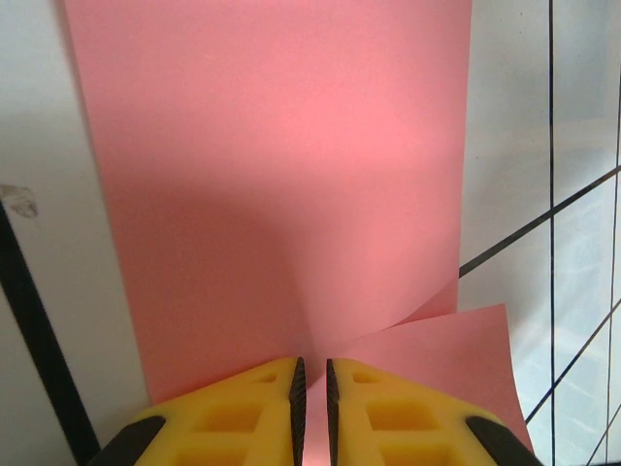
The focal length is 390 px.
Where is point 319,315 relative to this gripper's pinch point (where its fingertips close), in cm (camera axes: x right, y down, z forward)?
(0.1, -1.4, 0.4)

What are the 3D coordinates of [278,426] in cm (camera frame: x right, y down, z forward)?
(-0.5, 3.1, 6.2)

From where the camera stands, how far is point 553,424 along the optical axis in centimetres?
21.6

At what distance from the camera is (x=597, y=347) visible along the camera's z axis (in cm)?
25.4

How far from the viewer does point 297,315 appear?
0.305ft

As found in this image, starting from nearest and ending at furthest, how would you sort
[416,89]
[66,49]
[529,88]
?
[66,49] < [416,89] < [529,88]

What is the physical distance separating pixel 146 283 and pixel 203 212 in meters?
0.017

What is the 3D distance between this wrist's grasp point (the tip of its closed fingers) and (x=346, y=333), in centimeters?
1.6

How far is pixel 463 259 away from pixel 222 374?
95 millimetres

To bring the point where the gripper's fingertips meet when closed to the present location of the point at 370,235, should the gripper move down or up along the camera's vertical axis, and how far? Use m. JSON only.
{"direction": "up", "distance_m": 0.034}

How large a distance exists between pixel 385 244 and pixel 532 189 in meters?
0.097

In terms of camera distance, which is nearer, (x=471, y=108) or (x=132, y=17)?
(x=132, y=17)

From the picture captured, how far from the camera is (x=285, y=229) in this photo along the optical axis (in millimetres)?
88

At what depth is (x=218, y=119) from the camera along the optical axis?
0.075 meters

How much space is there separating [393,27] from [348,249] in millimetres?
60

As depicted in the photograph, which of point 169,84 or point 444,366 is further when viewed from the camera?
point 444,366

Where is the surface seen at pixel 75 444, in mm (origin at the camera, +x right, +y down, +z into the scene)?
(-41, 36, 66)

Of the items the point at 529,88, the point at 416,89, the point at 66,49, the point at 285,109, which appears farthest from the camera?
the point at 529,88

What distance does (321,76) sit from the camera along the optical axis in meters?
0.090

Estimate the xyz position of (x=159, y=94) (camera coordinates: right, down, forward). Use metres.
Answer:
(-0.027, -0.025, 0.068)

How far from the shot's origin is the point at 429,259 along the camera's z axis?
124 millimetres

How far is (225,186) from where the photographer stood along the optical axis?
0.078 meters

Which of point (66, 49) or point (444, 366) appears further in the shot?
point (444, 366)

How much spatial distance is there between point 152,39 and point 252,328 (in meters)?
0.060

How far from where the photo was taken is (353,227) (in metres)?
0.101

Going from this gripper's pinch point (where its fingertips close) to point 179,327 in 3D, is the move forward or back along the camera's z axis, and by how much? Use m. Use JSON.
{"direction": "back", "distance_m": 0.018}
